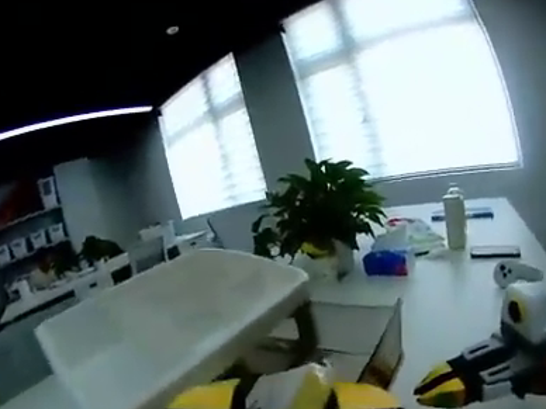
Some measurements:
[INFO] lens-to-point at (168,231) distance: 293 cm
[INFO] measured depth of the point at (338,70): 229 cm
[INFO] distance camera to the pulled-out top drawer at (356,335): 25 cm
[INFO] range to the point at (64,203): 389 cm
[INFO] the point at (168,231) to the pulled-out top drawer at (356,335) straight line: 293 cm
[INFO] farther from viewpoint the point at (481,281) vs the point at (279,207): The point at (279,207)
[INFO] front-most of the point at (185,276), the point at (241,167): The point at (185,276)
